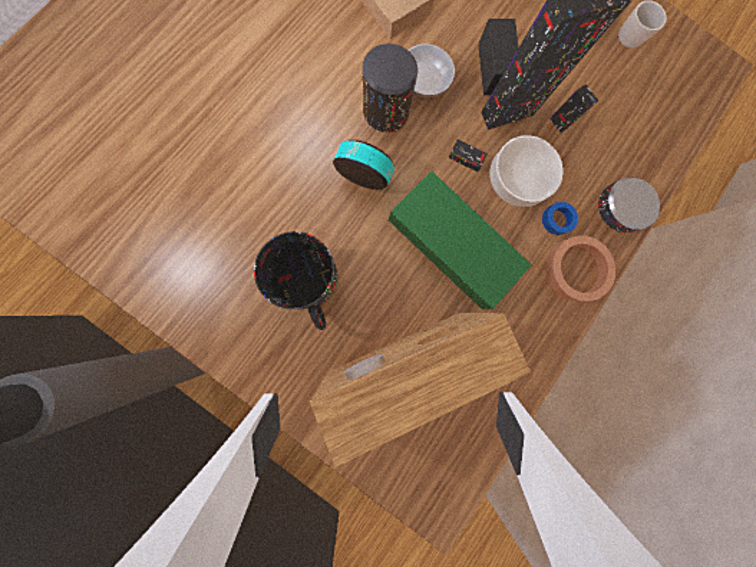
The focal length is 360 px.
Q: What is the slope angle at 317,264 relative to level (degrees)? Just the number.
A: 0
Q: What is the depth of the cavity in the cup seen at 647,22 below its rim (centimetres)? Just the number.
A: 4.2
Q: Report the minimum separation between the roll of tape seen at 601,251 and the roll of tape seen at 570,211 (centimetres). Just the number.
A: 1.0
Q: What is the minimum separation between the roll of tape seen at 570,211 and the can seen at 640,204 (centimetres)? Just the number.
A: 4.7
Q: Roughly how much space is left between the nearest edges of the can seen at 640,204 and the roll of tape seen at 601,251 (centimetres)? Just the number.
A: 4.1
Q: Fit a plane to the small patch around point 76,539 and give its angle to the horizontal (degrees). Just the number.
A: 90
